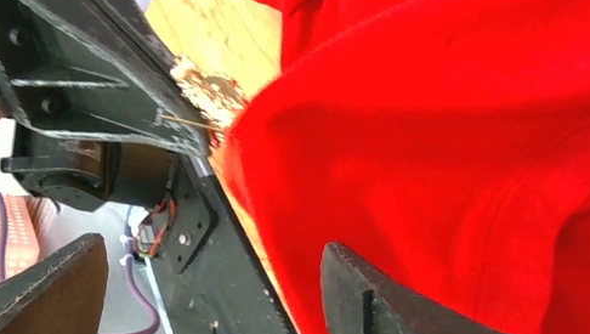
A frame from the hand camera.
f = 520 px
Seen from the camera, the spot at pixel <163, 128> lies at a depth of 18 centimetres.
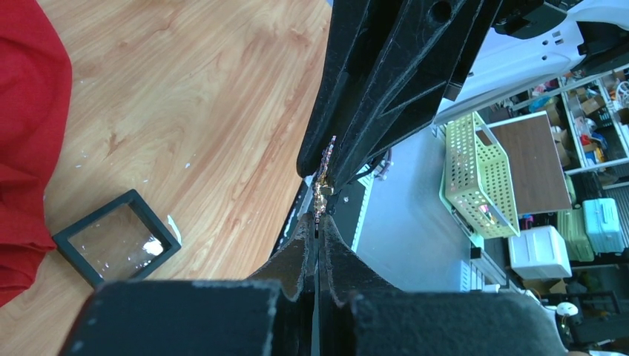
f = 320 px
Seen from the camera, the spot at pixel <66, 218> lies at a depth of 26 centimetres.
